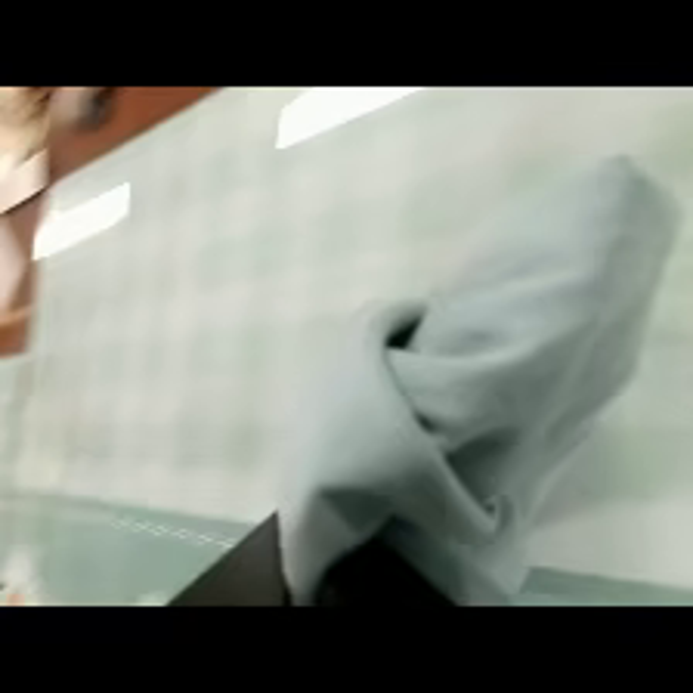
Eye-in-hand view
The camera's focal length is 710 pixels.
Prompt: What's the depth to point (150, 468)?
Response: It's about 26.6 in away.

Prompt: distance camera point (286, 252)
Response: That's 22.1 in.

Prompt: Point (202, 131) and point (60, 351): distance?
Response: Straight line: 12.9 in.

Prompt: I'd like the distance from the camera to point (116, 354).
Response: Looks like 29.4 in.

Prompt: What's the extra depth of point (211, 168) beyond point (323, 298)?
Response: Point (211, 168) sits 5.3 in further back.

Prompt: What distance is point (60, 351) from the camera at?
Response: Depth: 33.1 in.

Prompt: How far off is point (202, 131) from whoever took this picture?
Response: I'd estimate 26.1 in.

